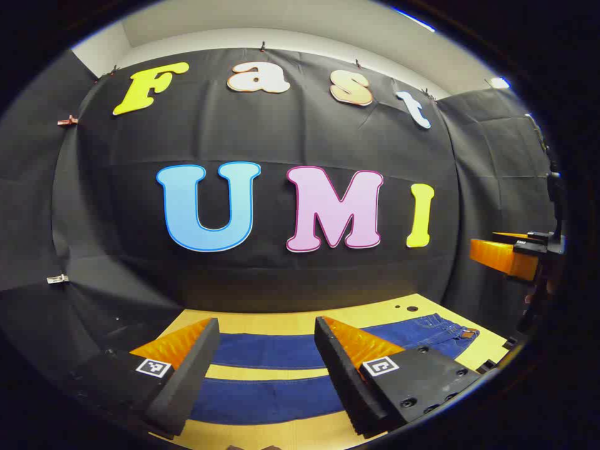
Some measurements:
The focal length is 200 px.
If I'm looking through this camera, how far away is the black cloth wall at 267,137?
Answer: 62 cm
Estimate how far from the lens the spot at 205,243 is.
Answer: 59 cm
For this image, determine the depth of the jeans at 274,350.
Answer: 49 cm
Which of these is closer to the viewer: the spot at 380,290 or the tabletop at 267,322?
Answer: the tabletop at 267,322
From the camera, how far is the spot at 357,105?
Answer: 70 cm
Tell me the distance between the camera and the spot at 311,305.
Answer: 74 cm
